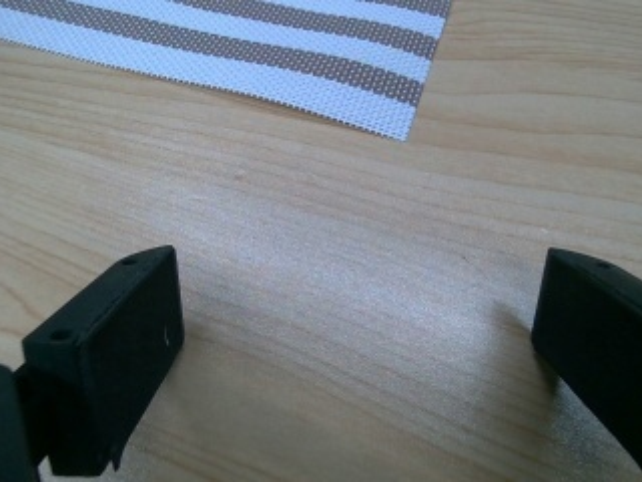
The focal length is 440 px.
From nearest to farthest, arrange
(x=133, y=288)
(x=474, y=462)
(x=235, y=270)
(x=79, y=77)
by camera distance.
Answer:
(x=133, y=288) < (x=474, y=462) < (x=235, y=270) < (x=79, y=77)

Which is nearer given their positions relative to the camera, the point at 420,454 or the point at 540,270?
the point at 420,454

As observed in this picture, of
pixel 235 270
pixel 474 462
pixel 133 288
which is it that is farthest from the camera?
pixel 235 270

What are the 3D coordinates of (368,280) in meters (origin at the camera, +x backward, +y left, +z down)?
(-0.109, -0.012, 0.010)

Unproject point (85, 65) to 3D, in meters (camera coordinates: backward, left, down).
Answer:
(-0.145, 0.079, -0.059)

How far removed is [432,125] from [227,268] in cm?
7.5

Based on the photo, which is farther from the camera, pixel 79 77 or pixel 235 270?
pixel 79 77

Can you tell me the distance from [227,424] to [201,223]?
0.051m

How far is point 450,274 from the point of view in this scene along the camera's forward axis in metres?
0.110

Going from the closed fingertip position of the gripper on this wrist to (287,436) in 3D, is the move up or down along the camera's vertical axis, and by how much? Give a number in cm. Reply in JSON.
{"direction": "down", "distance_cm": 3.5}

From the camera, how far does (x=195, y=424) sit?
0.305 ft

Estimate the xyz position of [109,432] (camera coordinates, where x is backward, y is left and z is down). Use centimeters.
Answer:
(-6.2, 3.0, 2.7)

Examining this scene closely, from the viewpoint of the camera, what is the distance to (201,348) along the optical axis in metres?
0.101

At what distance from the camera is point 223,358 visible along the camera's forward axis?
100mm

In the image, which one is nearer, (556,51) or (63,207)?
(63,207)

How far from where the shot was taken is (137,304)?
0.070 meters

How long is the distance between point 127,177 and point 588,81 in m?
0.150

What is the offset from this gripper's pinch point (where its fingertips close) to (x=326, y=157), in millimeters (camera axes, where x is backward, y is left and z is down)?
(-15, 7, -31)

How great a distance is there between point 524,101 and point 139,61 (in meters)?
0.128

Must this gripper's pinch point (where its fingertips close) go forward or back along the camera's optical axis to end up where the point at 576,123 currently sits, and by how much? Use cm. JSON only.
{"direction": "forward", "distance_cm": 2.2}

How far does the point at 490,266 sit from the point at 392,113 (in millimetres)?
56

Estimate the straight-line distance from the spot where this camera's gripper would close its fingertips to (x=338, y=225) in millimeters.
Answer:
12

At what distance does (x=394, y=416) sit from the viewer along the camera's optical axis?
9.4 cm

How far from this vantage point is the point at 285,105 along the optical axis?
137 millimetres

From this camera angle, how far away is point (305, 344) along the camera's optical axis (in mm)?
101

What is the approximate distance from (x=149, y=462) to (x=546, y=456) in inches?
3.24

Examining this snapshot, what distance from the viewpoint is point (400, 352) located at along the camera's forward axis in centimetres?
10.0
